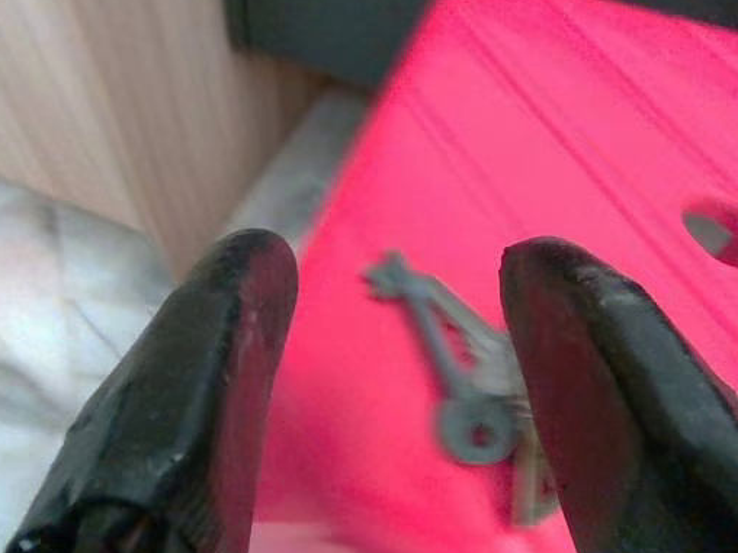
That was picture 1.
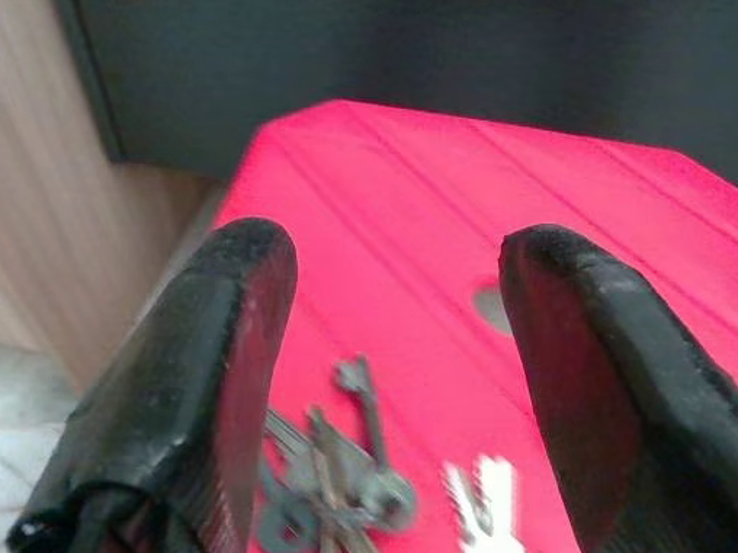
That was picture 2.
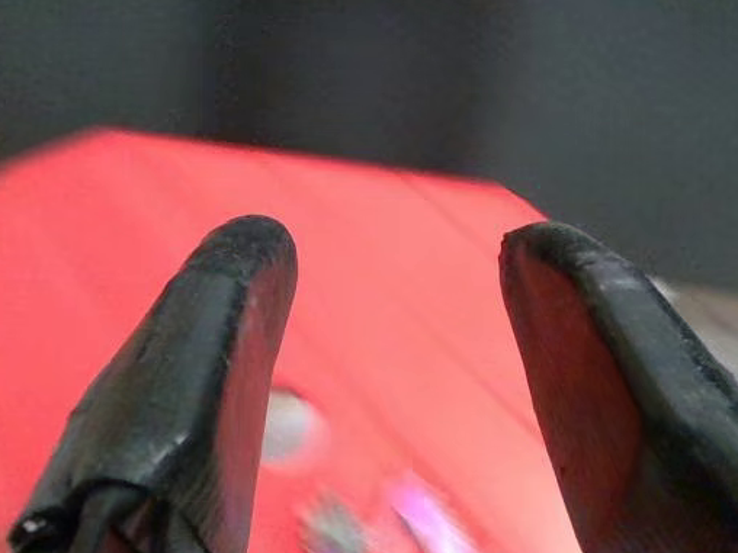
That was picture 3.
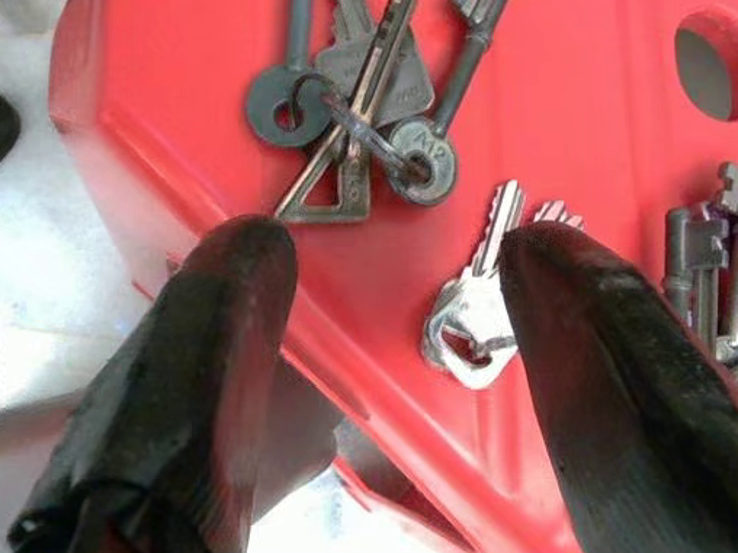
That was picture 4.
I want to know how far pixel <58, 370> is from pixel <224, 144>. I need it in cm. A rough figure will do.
46 centimetres.
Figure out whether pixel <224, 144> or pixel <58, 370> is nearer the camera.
Pixel <224, 144>.
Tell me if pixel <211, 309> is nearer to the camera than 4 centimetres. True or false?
False.
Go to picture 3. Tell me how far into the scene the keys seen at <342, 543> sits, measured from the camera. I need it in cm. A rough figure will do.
17 centimetres.
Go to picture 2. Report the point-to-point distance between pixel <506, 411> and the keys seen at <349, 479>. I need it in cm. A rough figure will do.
6 centimetres.
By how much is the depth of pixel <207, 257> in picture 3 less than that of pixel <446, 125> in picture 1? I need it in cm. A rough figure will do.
15 centimetres.
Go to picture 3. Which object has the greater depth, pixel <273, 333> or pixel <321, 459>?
Pixel <321, 459>.
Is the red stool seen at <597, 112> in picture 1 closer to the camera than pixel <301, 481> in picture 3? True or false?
False.
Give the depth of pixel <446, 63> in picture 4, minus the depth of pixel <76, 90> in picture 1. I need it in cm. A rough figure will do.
-32 centimetres.
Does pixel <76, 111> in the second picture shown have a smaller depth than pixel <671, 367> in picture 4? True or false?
False.
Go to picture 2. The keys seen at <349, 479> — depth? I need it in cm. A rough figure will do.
18 centimetres.
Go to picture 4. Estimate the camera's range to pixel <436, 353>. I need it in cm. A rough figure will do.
12 centimetres.
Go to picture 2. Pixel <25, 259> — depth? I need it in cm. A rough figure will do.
54 centimetres.
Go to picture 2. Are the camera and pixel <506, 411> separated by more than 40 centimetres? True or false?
False.
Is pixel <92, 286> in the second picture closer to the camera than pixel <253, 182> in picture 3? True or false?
False.
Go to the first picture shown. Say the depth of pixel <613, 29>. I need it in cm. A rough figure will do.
27 centimetres.
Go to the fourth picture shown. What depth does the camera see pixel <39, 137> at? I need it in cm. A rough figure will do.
53 centimetres.
